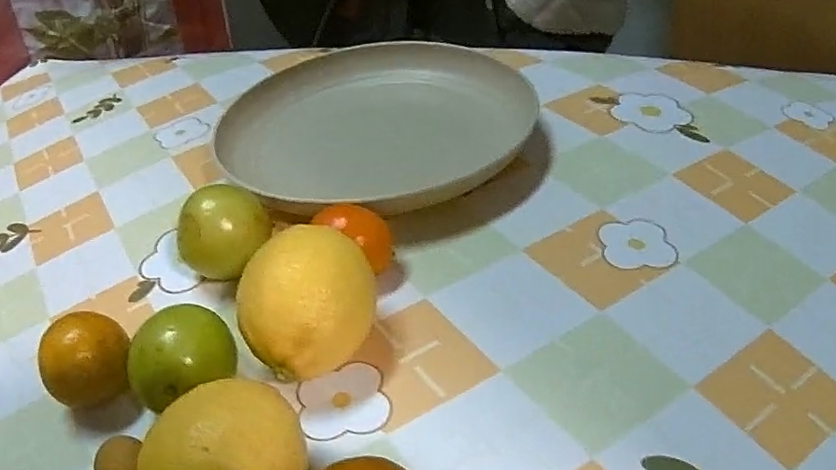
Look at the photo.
Determine whether the green fruit at pixel [181, 350] or the beige plate at pixel [386, 127] is closer to the camera.
Answer:
The green fruit sits closer.
Ignore everything else; how wide is the yellow fruit at pixel [306, 297]?
Answer:
Somewhere near 56 millimetres.
How far is it from the yellow fruit at pixel [306, 297] over to the beige plate at pixel [386, 127]?
Answer:
approx 196 millimetres
